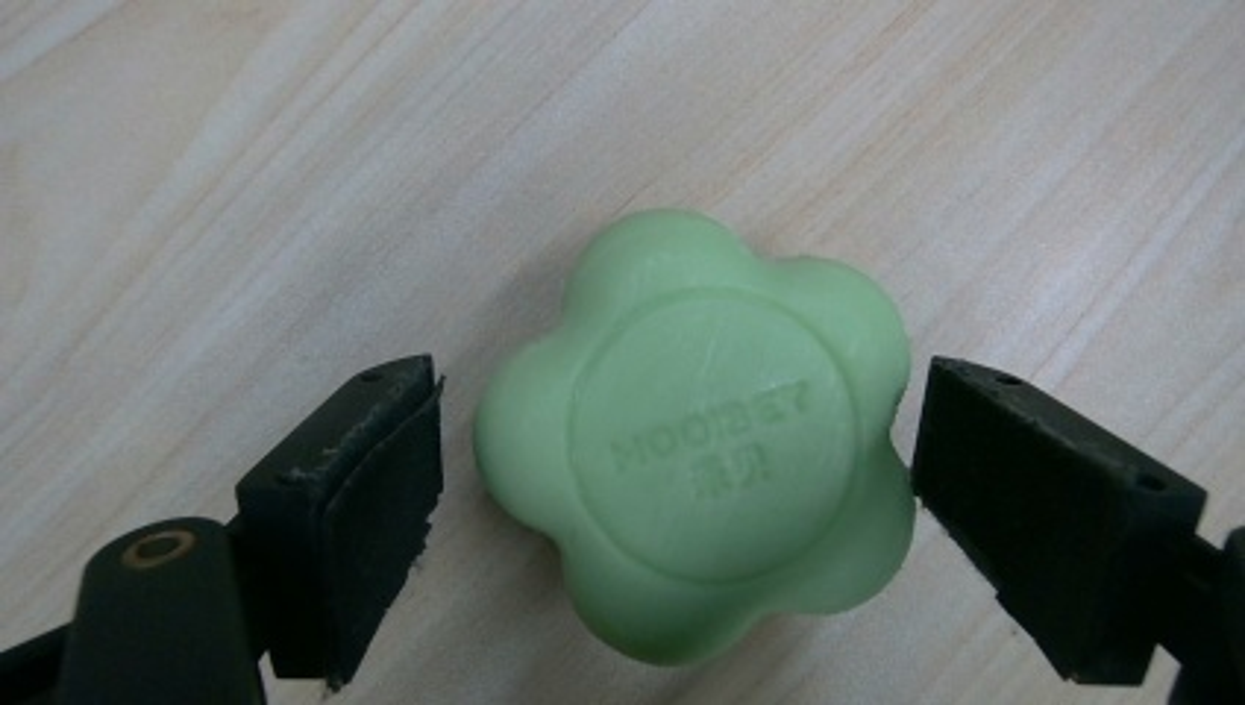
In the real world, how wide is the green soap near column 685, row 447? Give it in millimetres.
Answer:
I'd estimate 56 millimetres.
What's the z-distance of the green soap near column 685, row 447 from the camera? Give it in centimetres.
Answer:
About 8.3 centimetres.
